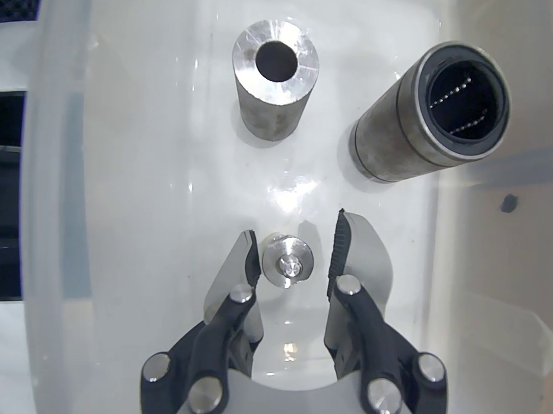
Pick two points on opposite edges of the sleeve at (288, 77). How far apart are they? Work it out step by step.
True span ≈ 3.7 cm
Edges: (236, 86), (318, 73)
Span in pixels = √((318 - 236)² + (86 - 73)²) = 83 px
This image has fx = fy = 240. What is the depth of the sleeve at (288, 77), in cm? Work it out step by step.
Depth = focal length × true span / span in pixels = 240 × 3.7 / 83 = 10.7 cm
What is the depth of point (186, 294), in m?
0.152
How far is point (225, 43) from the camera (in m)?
0.143
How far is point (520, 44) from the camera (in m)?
0.111
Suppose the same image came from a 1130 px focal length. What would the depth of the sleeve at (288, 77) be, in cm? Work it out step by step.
Depth = focal length × true span / span in pixels = 1130 × 3.7 / 83 = 50.4 cm
